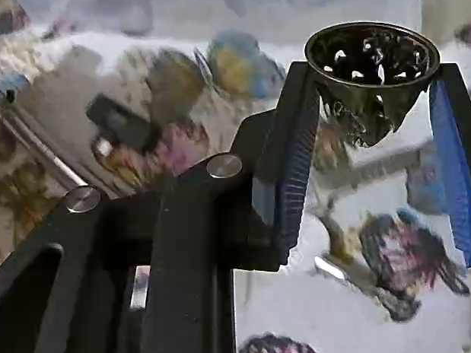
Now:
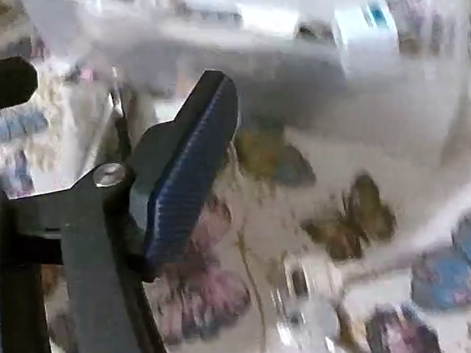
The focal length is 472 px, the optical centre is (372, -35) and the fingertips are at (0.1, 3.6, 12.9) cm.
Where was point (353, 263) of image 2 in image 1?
[340, 170]
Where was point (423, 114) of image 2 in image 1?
[398, 10]
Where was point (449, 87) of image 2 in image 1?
out of view
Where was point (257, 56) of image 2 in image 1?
out of view
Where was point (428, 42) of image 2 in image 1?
out of view
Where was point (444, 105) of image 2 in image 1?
[419, 0]
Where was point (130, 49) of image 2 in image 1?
out of view
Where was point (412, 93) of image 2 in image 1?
out of view
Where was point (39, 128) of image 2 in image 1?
[21, 90]
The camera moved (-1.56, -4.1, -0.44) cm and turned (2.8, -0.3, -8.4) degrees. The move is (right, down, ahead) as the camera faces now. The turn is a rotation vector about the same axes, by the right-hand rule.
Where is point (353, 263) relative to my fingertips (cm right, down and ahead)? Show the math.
Same point in image 1: (340, 170)
Lens distortion: too large to triangulate
Depth ~ 16.9 cm
Right of the camera ~ -0.8 cm
Down from the camera ~ 12.5 cm
Offset = (right, down, depth) - fingertips = (-0.8, 12.5, 16.9) - (0.1, 3.6, 12.9) = (-0.9, 8.9, 4.0) cm
Would closing now pinch that exact spot? no
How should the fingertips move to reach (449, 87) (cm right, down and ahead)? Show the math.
Same point in image 1: out of view, so can't triangulate
Depth ~ 17.9 cm
Right of the camera ~ 3.0 cm
Down from the camera ~ 4.8 cm
Offset = (right, down, depth) - fingertips = (3.0, 4.8, 17.9) - (0.1, 3.6, 12.9) = (2.9, 1.2, 5.0) cm
Would closing now pinch that exact spot? no
